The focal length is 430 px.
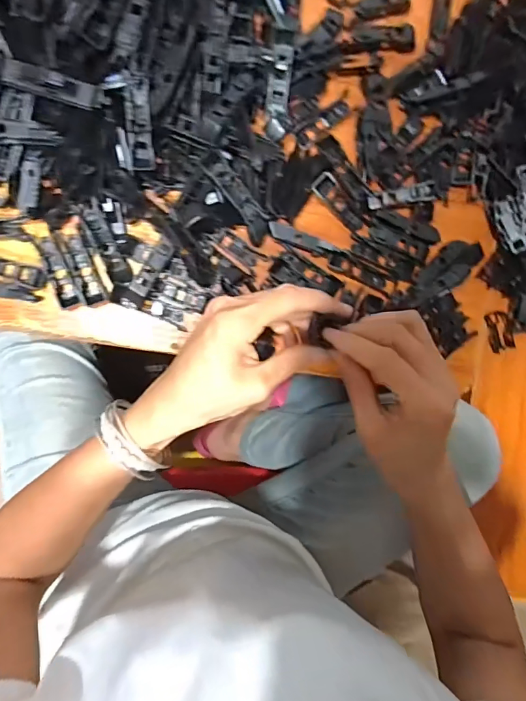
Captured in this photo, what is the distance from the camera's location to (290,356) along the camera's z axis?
0.275m

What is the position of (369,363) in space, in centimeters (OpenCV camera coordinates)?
(6.3, 0.8, 25.7)

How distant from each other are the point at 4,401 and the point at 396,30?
1.811 ft

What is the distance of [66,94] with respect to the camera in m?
0.322

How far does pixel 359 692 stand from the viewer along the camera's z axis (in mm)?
211

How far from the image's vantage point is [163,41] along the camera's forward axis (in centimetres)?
32.1

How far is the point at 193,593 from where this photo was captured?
9.22 inches

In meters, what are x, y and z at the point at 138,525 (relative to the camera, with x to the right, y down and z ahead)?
(-0.111, 0.157, 0.385)

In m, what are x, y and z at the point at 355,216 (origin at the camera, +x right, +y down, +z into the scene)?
(0.085, -0.123, 0.396)

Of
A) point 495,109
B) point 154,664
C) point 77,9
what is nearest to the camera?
point 154,664

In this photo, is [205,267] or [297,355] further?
[205,267]

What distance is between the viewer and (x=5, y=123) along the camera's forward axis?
0.312 m

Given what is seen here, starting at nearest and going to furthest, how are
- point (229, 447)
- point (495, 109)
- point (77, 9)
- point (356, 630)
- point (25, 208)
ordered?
point (356, 630) < point (77, 9) < point (25, 208) < point (495, 109) < point (229, 447)

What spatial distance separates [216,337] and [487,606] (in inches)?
11.41

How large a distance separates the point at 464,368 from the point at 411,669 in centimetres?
27.7

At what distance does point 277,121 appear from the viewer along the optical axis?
36.5cm

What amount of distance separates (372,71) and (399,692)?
461 mm

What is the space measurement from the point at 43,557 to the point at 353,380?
0.793 ft

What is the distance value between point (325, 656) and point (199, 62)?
408mm

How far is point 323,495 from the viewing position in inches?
16.46

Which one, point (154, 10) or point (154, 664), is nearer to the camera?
point (154, 664)

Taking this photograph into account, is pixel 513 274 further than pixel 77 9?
Yes

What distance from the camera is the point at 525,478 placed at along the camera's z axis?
0.435 meters
